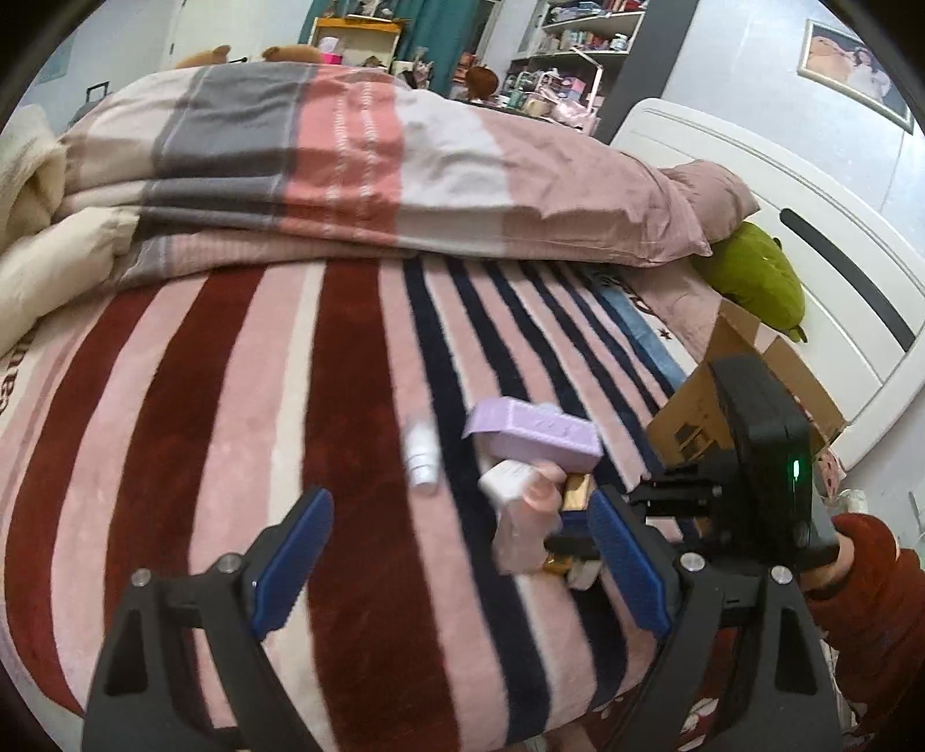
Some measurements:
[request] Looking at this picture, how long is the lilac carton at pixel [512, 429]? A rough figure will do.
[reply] 11 centimetres
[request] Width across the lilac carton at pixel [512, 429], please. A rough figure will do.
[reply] 5 centimetres
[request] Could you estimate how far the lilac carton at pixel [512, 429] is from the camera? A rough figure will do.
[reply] 26 centimetres
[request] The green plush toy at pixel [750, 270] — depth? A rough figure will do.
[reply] 57 centimetres
